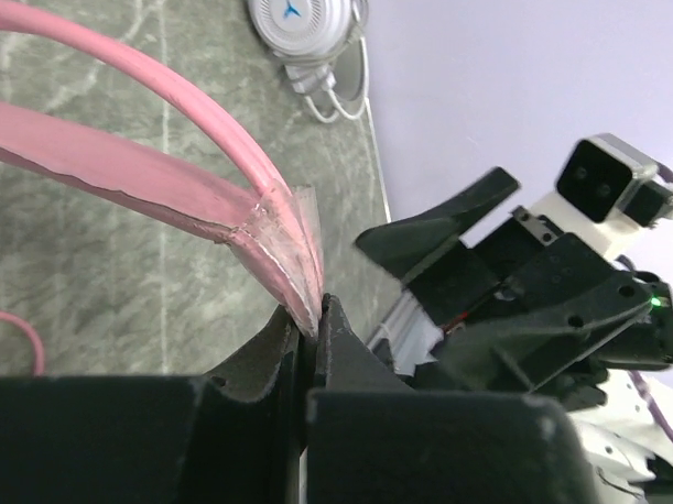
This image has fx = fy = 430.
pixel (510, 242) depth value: 28.9 cm.
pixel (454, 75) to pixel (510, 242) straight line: 47.0 cm.
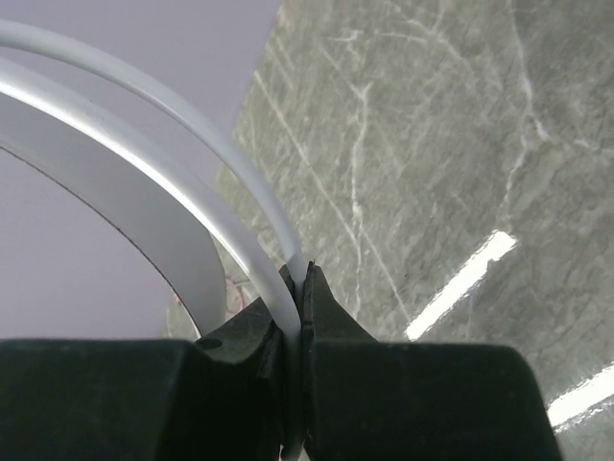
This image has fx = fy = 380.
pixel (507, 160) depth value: 35.2 cm.
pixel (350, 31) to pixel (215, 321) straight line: 42.0 cm.
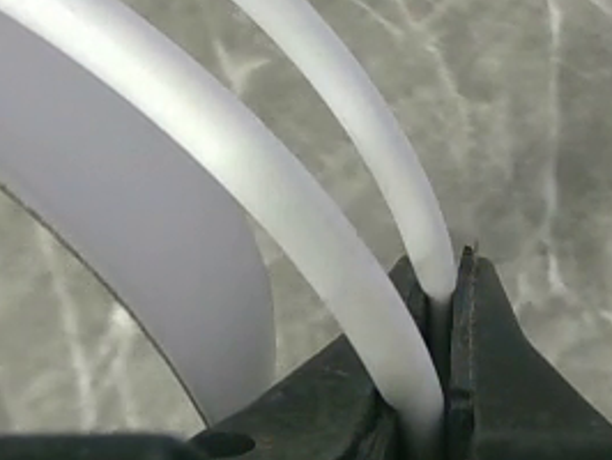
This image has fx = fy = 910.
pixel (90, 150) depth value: 10.7 cm.
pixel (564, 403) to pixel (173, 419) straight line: 39.4 cm.
